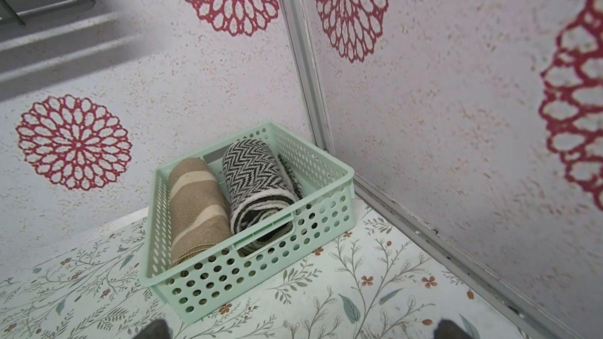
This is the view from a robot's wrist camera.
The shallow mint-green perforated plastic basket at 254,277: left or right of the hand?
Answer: left
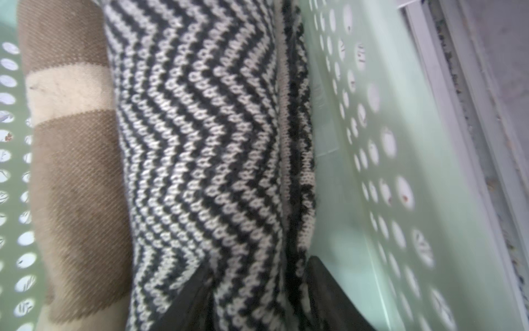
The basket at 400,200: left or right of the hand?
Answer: right
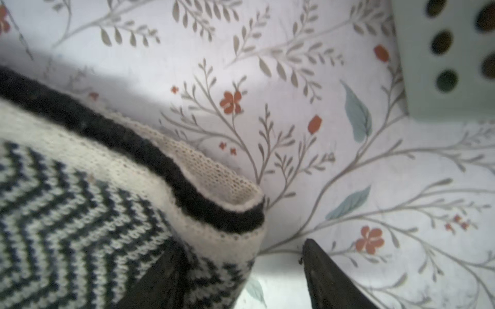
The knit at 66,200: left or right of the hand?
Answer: left
